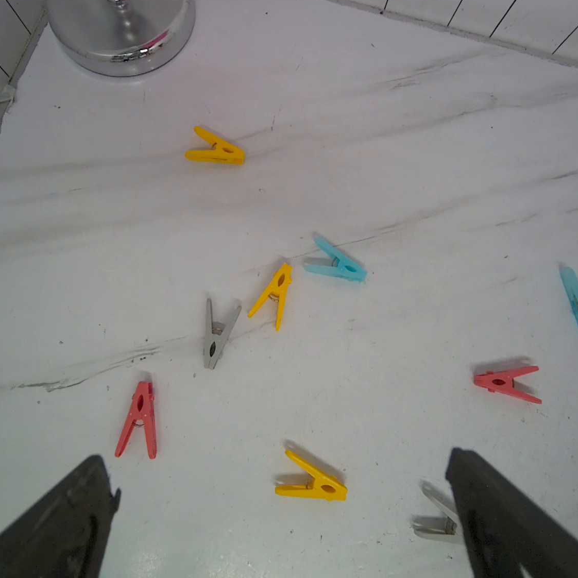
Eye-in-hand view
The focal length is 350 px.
Suppose a sheet of paper hides the photo's right half. Would most of the grey clothespin at (440, 535) be hidden?
Yes
In a horizontally flipped, selfie-style version of this photo, is the grey clothespin at (440, 535) on the right or left?
Left
